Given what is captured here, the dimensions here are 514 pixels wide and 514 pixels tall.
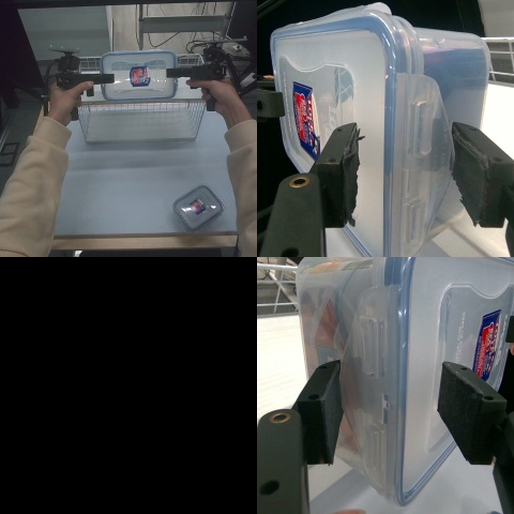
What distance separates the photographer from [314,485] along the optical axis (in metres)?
0.325

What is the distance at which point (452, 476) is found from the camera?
0.476 metres

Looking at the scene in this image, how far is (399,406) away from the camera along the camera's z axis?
0.361 ft

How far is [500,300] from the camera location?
208 mm

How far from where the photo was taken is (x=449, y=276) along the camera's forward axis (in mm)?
125

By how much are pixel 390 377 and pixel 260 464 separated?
0.062 meters

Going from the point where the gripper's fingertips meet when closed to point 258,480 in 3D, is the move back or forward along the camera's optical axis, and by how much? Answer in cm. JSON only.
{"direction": "back", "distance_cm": 5.5}

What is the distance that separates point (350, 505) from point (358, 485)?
3.2 centimetres

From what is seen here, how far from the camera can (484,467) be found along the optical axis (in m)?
0.539

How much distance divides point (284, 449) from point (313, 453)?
27mm

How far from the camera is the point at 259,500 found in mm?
48

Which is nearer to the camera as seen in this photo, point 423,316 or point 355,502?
point 423,316

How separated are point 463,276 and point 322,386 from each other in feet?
0.370

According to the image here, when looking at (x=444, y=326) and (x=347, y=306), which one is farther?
(x=444, y=326)

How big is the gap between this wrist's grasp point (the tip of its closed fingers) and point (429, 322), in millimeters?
37

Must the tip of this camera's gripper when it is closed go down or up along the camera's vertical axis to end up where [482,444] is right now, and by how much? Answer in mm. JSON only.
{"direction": "down", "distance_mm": 27}

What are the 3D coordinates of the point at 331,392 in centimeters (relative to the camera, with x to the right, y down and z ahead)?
(-2.2, 0.3, 9.3)

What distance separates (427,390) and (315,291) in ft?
0.290

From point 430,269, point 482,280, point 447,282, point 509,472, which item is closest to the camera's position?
point 509,472

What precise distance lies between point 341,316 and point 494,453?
0.094m

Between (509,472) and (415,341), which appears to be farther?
(415,341)

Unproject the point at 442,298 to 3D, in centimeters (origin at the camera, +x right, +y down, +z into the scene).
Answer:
(3.1, -4.7, 12.6)

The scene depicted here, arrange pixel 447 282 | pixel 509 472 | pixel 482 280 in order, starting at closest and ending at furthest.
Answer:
pixel 509 472
pixel 447 282
pixel 482 280

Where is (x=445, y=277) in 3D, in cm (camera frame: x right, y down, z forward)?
(3.1, -5.6, 12.2)

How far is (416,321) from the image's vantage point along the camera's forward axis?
0.102 metres

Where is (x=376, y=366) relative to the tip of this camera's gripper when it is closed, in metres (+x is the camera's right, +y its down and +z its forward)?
(-0.004, -0.004, -0.001)

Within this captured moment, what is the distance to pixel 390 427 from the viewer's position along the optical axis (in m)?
0.118
